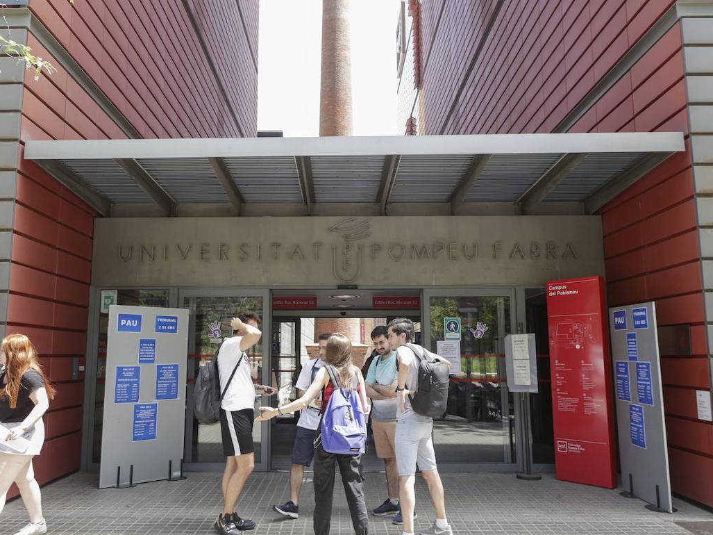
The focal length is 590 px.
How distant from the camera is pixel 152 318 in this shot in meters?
6.83

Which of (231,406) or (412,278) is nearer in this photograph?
(231,406)

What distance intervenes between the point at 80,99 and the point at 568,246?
6.44 metres

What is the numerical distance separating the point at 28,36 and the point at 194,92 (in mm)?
6711

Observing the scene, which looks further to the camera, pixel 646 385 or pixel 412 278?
pixel 412 278

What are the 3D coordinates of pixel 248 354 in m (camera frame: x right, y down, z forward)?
(-1.38, 1.12, 7.48)

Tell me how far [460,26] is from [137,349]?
41.8 feet

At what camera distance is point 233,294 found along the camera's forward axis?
7.66 meters

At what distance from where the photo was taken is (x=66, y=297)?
6.87 metres

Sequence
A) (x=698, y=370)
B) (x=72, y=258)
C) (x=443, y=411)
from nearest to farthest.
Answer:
(x=443, y=411) → (x=698, y=370) → (x=72, y=258)

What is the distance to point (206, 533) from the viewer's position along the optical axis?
4.83m

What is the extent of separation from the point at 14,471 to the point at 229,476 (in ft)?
5.32

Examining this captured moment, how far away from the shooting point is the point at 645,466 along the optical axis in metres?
5.98

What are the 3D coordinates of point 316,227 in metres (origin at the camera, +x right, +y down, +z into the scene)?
(-0.54, -0.53, 7.79)

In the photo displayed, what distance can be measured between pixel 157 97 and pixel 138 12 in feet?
4.62

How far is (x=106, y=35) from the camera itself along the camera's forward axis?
25.3 ft

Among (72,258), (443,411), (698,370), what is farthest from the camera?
(72,258)

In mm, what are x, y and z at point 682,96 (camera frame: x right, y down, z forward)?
(3201, -1675, 5934)

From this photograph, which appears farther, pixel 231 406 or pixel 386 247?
pixel 386 247

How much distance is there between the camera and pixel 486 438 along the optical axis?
7583 millimetres

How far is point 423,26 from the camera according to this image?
24.2 m

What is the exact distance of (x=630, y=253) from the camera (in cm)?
707

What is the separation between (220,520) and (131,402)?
7.65ft
